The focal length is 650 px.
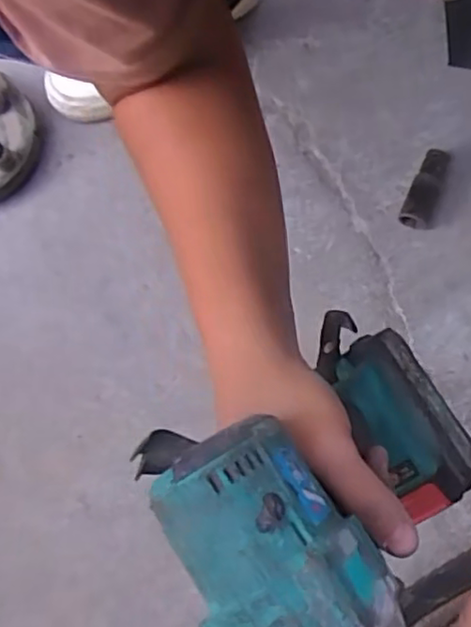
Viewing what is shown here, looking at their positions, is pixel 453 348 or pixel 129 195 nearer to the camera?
pixel 453 348

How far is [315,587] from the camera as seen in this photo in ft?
0.684

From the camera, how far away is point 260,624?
8.30 inches

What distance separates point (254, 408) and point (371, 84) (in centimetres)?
49.3

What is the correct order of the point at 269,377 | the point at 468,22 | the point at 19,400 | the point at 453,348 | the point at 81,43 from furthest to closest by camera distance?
1. the point at 19,400
2. the point at 453,348
3. the point at 468,22
4. the point at 81,43
5. the point at 269,377

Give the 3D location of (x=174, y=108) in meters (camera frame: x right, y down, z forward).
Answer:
(-0.032, -0.116, 0.378)

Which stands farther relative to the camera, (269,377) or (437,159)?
(437,159)

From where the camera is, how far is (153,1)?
1.055 ft

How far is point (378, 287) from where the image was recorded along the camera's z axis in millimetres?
615

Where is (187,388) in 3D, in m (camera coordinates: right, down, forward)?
(-0.042, 0.070, 0.613)

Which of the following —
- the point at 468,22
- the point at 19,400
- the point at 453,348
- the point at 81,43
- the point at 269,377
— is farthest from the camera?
the point at 19,400

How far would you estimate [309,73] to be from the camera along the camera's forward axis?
2.205 ft

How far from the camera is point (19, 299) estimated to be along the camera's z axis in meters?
0.664

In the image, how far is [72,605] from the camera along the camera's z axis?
59.3 cm

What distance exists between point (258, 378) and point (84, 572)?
1.290ft

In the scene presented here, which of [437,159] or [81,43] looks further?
[437,159]

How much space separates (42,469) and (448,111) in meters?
0.520

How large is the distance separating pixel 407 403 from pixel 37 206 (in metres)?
0.455

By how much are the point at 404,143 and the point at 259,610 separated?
21.11 inches

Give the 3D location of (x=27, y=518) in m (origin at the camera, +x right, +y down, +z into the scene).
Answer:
(-0.182, 0.185, 0.606)

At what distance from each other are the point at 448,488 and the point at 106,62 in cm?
30.4

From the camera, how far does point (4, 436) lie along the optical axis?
634 mm

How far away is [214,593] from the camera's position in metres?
0.219
